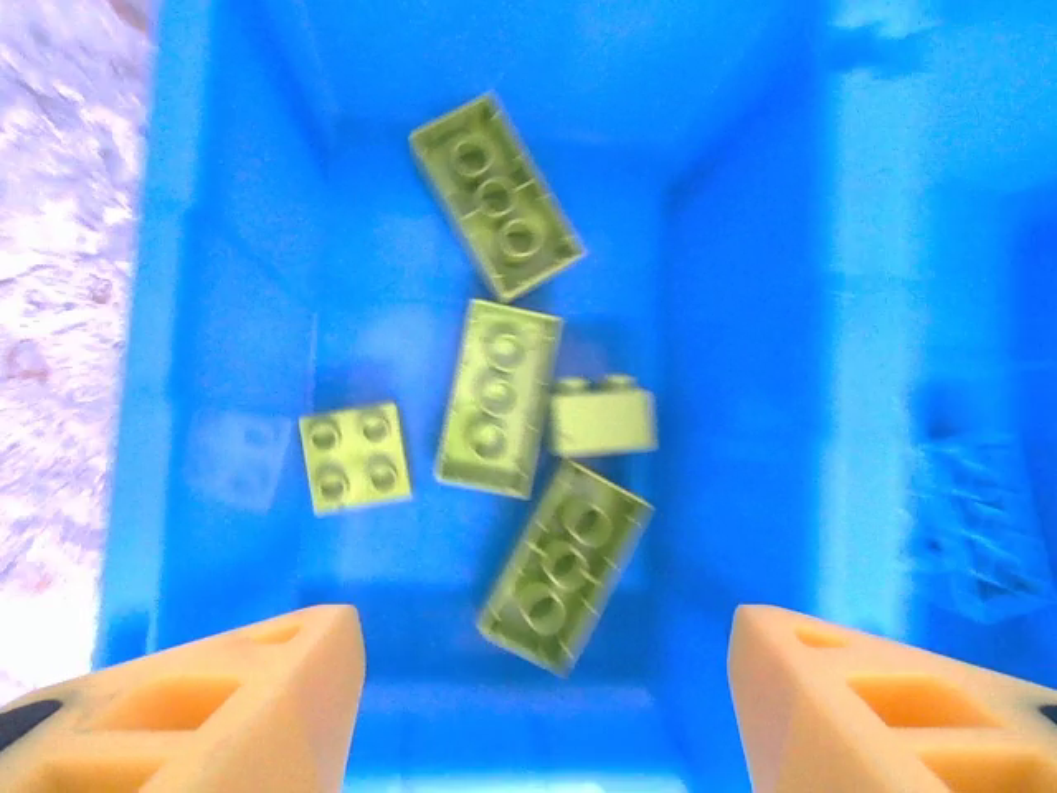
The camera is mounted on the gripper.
Prompt: If the robot turns its camera a little to the left, does the lime green brick @ [354, 446] move toward the middle of the view?
A) no
B) yes
Response: B

Prompt: Using screen coordinates where y increases downward, is the dy needed to move a cursor from the green lego @ [483, 174] to the lime green brick @ [354, 446] positive or negative?
A) negative
B) positive
Response: B

